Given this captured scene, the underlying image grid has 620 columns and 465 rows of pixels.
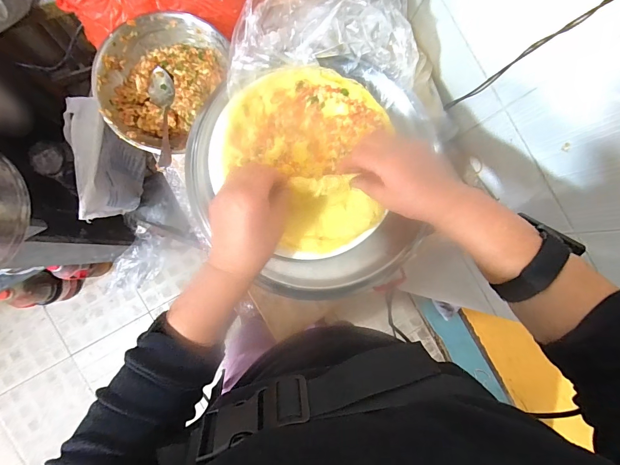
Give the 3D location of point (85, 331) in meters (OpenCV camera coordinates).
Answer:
(-0.823, 0.362, 1.184)

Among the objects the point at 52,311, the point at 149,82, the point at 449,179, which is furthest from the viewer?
the point at 52,311

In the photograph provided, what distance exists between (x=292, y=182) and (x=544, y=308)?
276 mm

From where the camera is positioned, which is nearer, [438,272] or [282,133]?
[282,133]

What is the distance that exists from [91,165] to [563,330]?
72.6 cm

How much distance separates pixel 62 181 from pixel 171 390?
28.93 inches

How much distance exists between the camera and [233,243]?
0.308 meters

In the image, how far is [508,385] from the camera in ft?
4.238

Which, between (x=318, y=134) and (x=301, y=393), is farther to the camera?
(x=318, y=134)

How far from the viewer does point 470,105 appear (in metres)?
0.499

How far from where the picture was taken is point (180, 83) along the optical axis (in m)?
0.468

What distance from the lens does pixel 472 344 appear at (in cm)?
130.9

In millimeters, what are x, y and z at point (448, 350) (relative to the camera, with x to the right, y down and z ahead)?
(558, 476, 1301)

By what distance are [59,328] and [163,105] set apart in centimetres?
107.2

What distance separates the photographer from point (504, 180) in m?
0.519

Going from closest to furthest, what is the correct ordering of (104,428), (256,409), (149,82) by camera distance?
(256,409), (104,428), (149,82)

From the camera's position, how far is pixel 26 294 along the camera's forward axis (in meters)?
0.966

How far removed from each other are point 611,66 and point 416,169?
0.213 meters

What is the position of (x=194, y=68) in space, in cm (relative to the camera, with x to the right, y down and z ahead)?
(-16.8, -23.9, 46.9)

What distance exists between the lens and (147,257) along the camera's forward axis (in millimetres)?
1139

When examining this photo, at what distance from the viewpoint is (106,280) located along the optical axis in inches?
46.70

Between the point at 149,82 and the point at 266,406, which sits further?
the point at 149,82

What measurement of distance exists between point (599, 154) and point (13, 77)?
103.9cm
